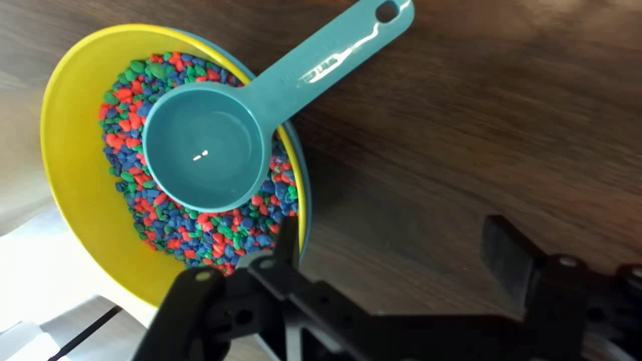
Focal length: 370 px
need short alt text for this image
A teal scoop resting on red, green and blue pebbles in a yellow bowl, with black gripper fingers in the foreground.
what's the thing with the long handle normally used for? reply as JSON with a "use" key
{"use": "scooping and measuring out loose material such as powder or grains"}
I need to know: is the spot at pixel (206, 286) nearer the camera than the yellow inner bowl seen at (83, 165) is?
yes
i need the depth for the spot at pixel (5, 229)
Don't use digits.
two hundred sixty-six millimetres
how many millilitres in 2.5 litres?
2.5 litres is 2500 millilitres.
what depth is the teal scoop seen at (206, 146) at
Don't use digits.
one hundred eighty-four millimetres
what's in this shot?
A wrist-camera view of a yellow bowl of multicoloured pebbles with a teal scoop on top, on a dark wood-grain surface, with black gripper parts along the bottom edge.
